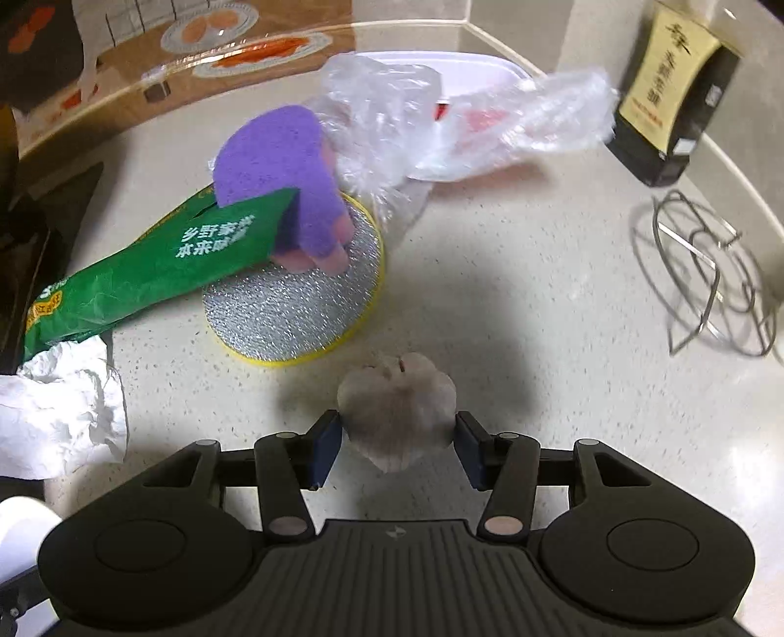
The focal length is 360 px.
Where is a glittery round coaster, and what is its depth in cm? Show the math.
Position in the image: (273, 315)
Opposite edges: (226, 345), (381, 244)
Apparent size = sqrt((381 - 226)**2 + (345 - 244)**2) = 185 px
Physical size ~ 10.7 cm
Depth = focal length * physical size / apparent size = 360 * 10.7 / 185 = 20.8 cm
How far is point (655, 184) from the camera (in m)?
0.280
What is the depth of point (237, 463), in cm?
8.1
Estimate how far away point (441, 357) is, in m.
0.200
